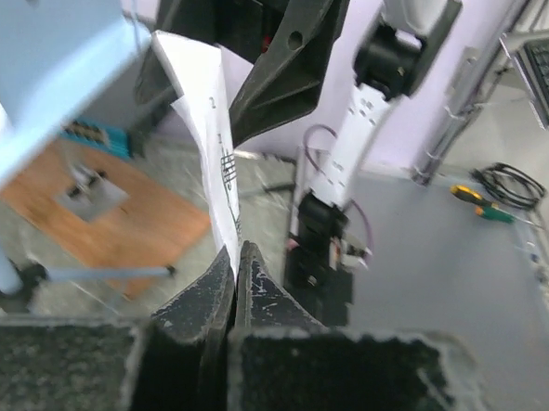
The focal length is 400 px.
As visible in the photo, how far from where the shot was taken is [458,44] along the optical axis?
77.7 centimetres

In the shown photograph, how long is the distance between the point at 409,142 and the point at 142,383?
3.215 feet

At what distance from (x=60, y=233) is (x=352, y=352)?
774mm

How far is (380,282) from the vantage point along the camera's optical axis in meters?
0.751

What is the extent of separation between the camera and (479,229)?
2.936ft

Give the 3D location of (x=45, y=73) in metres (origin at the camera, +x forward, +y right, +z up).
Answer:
(0.242, -0.143, 0.082)

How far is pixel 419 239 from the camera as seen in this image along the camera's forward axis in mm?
842

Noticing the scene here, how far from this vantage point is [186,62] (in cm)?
11.3

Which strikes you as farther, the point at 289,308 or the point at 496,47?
the point at 496,47

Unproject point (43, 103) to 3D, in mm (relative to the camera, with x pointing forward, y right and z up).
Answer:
(238, -141, 62)

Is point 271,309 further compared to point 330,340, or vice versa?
point 271,309

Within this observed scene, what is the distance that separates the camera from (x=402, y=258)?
800 mm

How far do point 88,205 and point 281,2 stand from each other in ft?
2.098

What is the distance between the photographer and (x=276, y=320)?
7.8 cm

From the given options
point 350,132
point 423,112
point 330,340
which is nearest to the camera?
point 330,340

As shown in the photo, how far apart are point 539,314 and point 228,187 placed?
84.8 cm

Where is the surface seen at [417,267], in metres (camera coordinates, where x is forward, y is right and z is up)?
(0.792, 0.279, -0.121)

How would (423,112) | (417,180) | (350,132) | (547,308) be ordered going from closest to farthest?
(350,132) → (547,308) → (423,112) → (417,180)

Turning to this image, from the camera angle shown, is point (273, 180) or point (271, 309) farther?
point (273, 180)

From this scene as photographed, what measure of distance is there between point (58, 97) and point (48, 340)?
26.1 centimetres

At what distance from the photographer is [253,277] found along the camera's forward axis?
0.104 m

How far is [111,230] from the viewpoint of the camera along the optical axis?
2.369 feet

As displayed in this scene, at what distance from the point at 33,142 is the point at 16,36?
0.201ft
